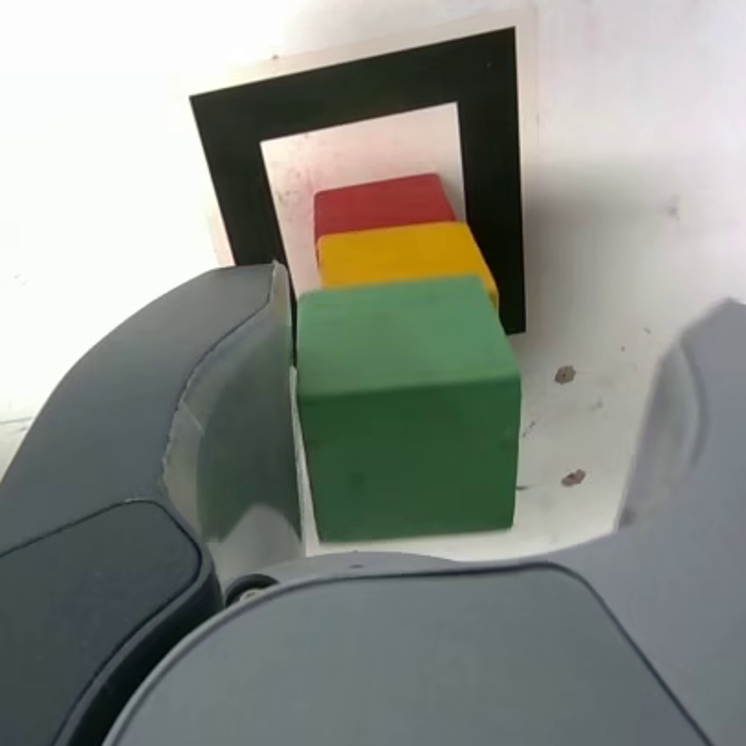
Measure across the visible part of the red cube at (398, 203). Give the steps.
Physical span: about 4.0 cm
Edge pixels: (314, 216), (446, 196)
Span in pixels = sqrt((446 - 314)^2 + (216 - 196)^2) = 134 px
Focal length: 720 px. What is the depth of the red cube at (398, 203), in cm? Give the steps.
Distance = focal length * physical span / span in pixels = 720 * 4.0 / 134 = 21.5 cm
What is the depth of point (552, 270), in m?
0.246
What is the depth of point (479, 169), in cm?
22.7
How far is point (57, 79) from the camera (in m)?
0.215
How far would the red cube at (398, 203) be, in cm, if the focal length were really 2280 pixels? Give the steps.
Distance = focal length * physical span / span in pixels = 2280 * 4.0 / 134 = 68.1 cm
